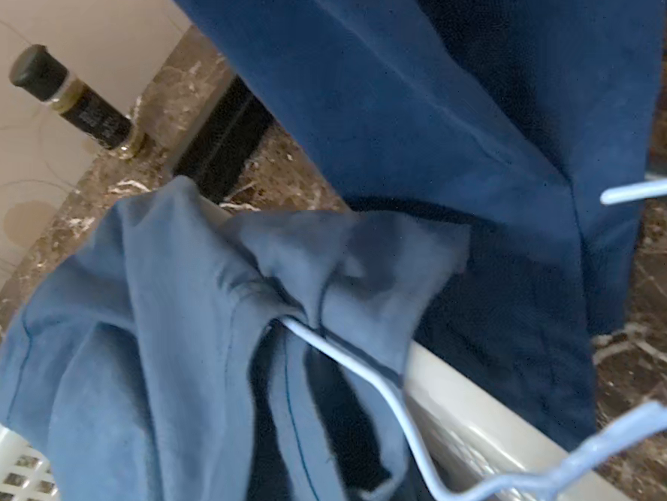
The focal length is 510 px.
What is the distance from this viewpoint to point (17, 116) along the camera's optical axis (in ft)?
2.157

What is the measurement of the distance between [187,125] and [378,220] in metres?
0.384

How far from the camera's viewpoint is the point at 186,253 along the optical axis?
0.240m

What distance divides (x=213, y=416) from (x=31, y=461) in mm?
143

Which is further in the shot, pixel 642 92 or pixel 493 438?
pixel 642 92

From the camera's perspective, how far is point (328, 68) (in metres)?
0.206

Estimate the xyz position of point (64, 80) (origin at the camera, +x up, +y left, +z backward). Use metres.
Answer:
(0.136, 0.232, -0.537)

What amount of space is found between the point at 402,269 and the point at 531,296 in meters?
0.088

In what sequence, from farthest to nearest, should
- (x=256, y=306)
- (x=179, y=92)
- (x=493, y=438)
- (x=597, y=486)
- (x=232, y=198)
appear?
(x=179, y=92)
(x=232, y=198)
(x=256, y=306)
(x=493, y=438)
(x=597, y=486)

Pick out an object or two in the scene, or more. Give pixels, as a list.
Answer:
- thin light-blue hanger (601,450)

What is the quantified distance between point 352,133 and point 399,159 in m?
0.024

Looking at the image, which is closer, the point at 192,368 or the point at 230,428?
the point at 230,428

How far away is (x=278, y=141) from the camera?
453 mm

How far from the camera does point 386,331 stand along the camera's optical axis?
166 mm

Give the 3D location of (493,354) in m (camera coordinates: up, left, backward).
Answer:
(-0.048, -0.080, -0.239)

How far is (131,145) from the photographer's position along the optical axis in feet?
1.914

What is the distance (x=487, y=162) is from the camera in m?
0.226

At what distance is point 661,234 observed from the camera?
0.228 metres
